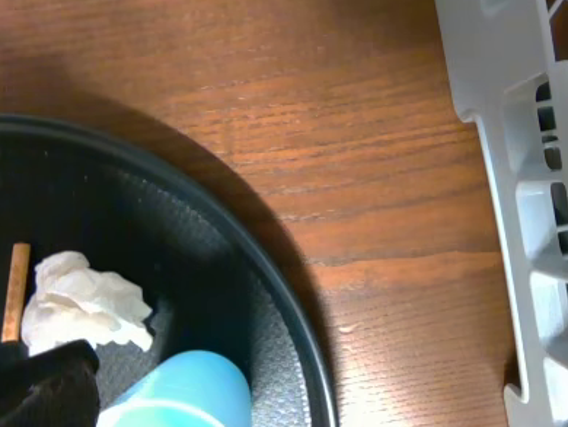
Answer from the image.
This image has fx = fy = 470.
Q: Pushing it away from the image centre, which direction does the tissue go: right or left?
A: left
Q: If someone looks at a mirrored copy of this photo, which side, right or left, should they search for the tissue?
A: right
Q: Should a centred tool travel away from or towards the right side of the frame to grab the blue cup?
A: away from
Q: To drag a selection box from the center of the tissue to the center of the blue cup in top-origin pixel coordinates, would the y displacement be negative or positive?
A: positive
